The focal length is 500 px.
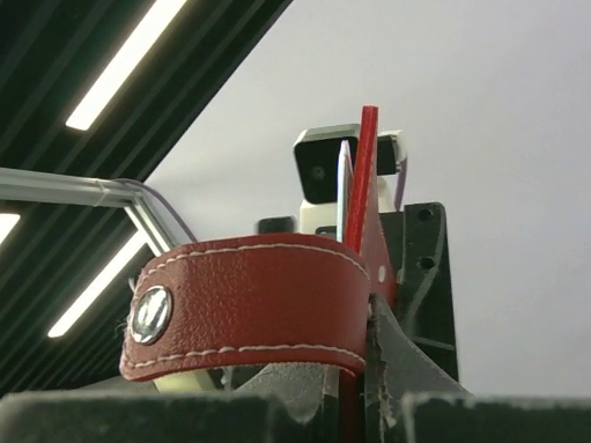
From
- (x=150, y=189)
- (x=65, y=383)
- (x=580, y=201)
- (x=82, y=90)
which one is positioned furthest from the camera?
(x=65, y=383)

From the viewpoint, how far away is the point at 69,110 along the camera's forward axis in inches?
86.38

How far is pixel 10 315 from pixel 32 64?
5.787ft

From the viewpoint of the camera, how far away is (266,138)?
2.579 ft

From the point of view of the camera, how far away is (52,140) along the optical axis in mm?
2256

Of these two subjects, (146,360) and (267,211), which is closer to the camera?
(146,360)

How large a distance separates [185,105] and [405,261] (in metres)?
2.506

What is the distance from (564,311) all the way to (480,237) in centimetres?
13.7

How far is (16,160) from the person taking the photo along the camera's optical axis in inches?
87.17

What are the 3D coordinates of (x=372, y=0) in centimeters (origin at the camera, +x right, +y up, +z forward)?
(11.0, 30.6, 69.8)

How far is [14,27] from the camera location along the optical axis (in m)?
1.805

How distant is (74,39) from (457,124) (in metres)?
1.748

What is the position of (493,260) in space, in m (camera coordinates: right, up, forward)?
(0.254, -0.050, 0.612)

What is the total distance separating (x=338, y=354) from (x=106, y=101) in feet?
7.837

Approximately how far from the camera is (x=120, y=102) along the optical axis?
7.653 ft

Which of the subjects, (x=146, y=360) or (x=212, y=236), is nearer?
(x=146, y=360)

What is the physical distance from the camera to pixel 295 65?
29.97 inches

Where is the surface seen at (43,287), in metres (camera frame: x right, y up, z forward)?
(-1.452, -0.390, 3.097)

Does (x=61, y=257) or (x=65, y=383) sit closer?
(x=61, y=257)

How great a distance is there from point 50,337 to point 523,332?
3.625 m

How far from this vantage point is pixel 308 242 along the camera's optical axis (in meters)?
0.096

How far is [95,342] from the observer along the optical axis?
13.424 ft

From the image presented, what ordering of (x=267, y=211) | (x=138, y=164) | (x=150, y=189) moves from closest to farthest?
(x=267, y=211)
(x=150, y=189)
(x=138, y=164)
